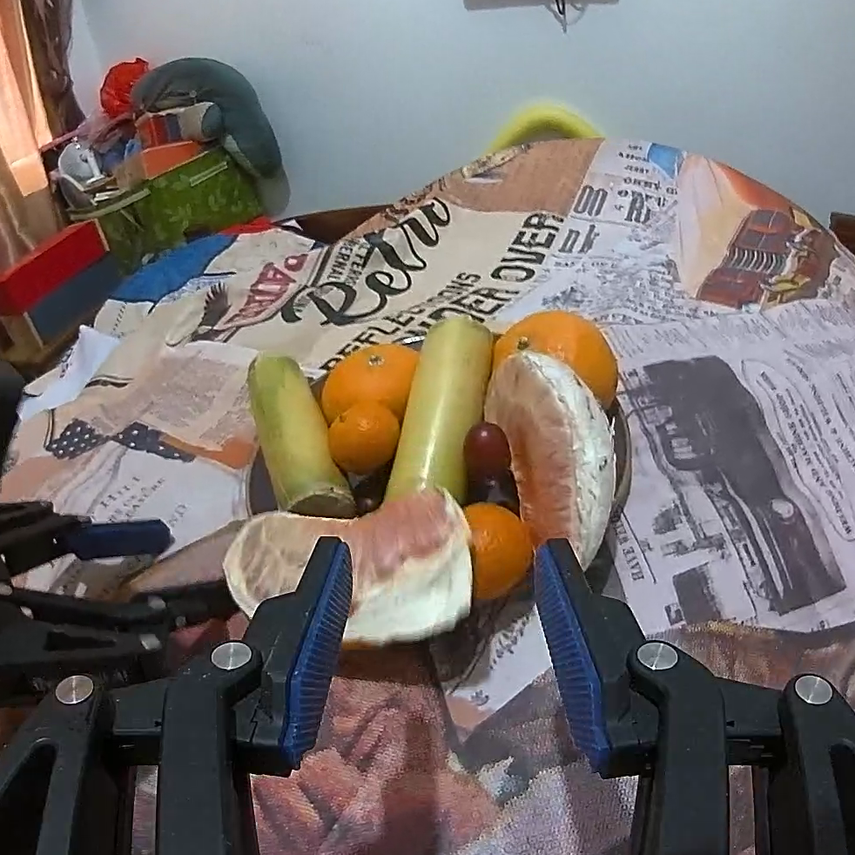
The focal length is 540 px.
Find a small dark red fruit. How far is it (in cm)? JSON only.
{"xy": [486, 446], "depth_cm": 21.8}
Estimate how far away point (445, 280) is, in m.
0.50
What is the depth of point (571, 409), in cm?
19.5
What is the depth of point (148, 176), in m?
1.30
